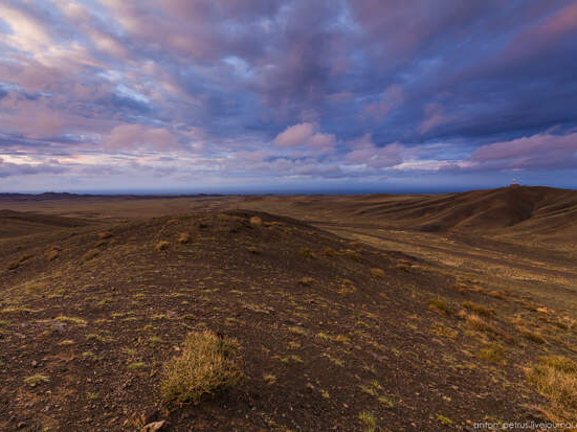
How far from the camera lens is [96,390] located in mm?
4156

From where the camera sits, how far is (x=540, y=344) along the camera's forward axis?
11.4 m

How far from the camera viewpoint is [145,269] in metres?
11.6

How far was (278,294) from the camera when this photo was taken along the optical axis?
11.0 meters

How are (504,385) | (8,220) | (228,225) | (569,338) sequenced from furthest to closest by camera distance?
(8,220) → (228,225) → (569,338) → (504,385)

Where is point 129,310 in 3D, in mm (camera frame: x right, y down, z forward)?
(-5306, 3152, 7575)

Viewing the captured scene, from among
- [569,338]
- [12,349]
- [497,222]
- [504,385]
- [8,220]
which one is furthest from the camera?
[497,222]

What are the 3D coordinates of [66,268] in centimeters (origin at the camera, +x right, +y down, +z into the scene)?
(-1283, 307, 1297)

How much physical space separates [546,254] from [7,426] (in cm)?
5977

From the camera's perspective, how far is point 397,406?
222 inches

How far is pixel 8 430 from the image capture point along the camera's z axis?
3212 mm

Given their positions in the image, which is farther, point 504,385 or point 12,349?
point 504,385

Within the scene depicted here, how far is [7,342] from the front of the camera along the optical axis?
529 cm

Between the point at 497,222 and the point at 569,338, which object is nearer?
the point at 569,338

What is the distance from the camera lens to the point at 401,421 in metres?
5.19

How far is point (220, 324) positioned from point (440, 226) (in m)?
80.6

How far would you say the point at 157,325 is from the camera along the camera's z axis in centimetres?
668

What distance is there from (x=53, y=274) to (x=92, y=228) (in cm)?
1748

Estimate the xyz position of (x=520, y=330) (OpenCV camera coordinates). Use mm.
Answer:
(11487, 5725, 12459)

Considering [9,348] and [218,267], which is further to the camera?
[218,267]

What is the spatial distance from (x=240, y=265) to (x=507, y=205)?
330ft

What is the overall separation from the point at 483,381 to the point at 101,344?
10.7 metres

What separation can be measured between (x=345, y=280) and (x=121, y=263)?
12.9 meters
